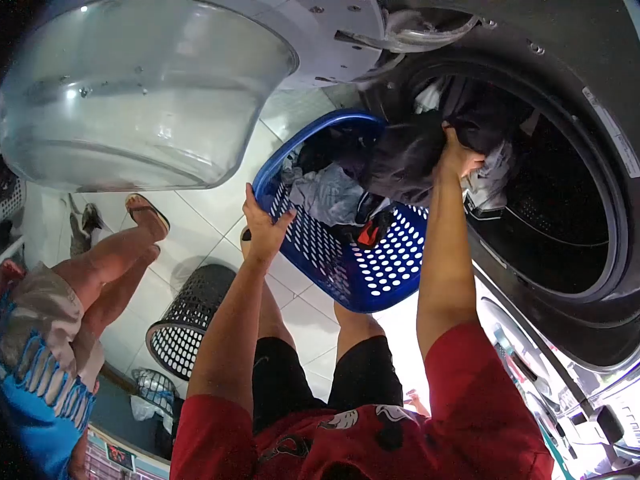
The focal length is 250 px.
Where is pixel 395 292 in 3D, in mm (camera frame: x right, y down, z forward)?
(192, 136, 603)

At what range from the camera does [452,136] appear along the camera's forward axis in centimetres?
33.6

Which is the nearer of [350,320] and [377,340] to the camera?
[377,340]

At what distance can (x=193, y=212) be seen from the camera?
33.79 inches

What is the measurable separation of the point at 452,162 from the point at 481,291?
69.8cm

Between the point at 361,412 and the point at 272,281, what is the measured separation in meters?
0.845

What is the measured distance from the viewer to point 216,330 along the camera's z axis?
0.281 meters

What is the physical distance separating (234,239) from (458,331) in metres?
0.840

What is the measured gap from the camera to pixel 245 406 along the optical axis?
0.229m

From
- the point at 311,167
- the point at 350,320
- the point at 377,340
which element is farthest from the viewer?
the point at 311,167

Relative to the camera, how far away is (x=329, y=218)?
73.9 cm

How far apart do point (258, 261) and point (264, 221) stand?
0.077m

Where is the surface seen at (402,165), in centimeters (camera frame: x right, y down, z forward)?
(14.4, -13.4, 40.8)

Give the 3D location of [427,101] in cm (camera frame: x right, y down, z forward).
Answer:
(16.1, -21.6, 31.0)

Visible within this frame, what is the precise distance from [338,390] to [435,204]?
0.458 metres

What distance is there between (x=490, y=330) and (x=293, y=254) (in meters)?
0.867

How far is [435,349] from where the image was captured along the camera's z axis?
23.2 cm

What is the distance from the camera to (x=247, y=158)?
77.5 cm

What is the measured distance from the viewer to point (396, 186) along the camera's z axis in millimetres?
441

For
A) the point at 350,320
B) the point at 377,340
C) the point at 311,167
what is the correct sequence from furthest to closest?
the point at 311,167 → the point at 350,320 → the point at 377,340

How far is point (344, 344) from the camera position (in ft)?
1.879

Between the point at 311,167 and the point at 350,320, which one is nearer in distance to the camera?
the point at 350,320
